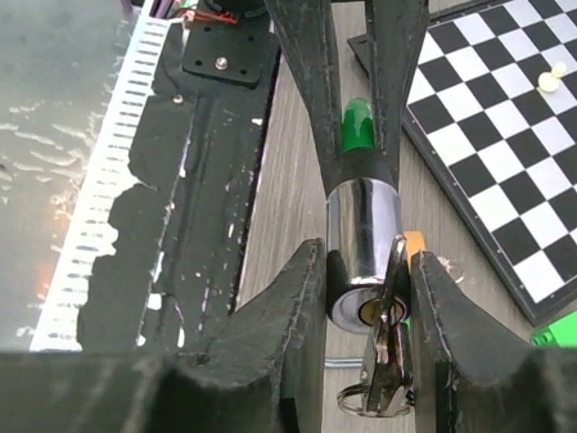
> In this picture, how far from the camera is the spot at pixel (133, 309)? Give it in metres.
0.432 metres
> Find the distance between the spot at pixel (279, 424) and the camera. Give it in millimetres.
77 millimetres
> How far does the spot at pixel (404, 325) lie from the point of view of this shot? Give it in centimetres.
13.2 centimetres
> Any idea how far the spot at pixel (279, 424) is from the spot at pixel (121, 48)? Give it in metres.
0.498 metres
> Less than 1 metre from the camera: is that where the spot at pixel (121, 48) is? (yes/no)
Yes
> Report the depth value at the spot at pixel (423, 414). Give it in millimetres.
107 millimetres
